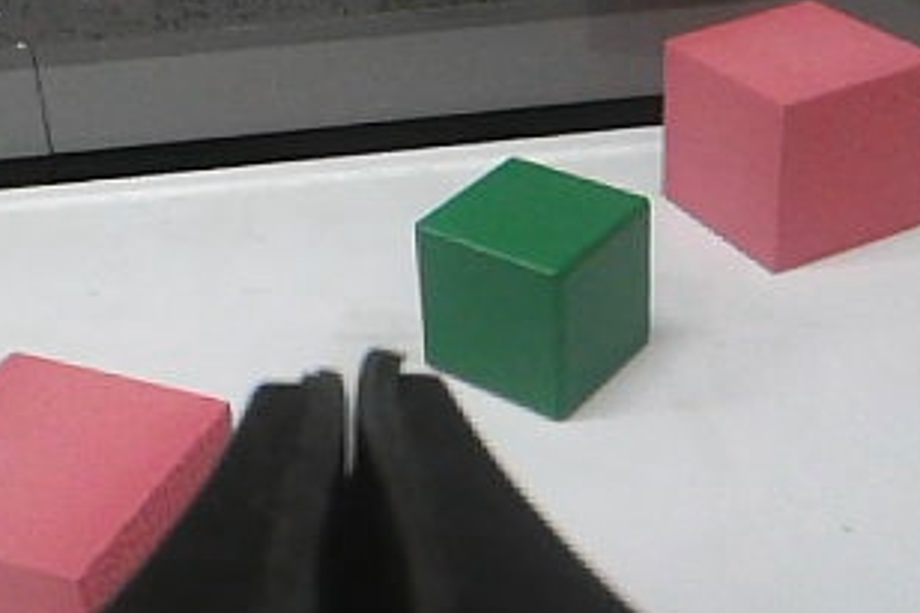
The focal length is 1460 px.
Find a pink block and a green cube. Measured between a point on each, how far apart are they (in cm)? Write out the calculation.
Pink block: at (16, 515), depth ≈ 30.2 cm
Green cube: at (533, 258), depth ≈ 39.1 cm
Gap across the image ≈ 12.6 cm
Depth gap = 39.1 - 30.2 = 8.9 cm
Total distance = √(gap across the image² + depth gap²) = √(12.6² + 8.9²) = 15.4 cm
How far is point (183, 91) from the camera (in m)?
0.56
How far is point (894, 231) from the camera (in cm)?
47.5
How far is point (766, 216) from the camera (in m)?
0.46
